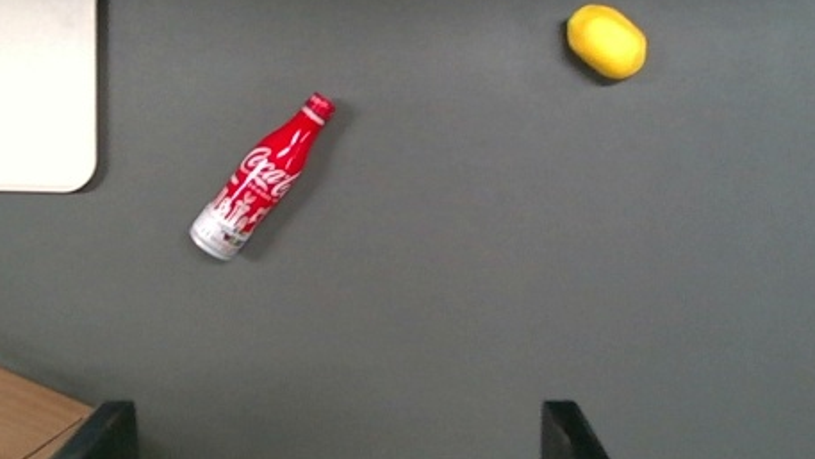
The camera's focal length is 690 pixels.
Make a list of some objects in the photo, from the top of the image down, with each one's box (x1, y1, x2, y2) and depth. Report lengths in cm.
1. yellow lemon: [567, 5, 647, 80], 64.1 cm
2. red coca-cola bottle: [189, 93, 335, 261], 66.4 cm

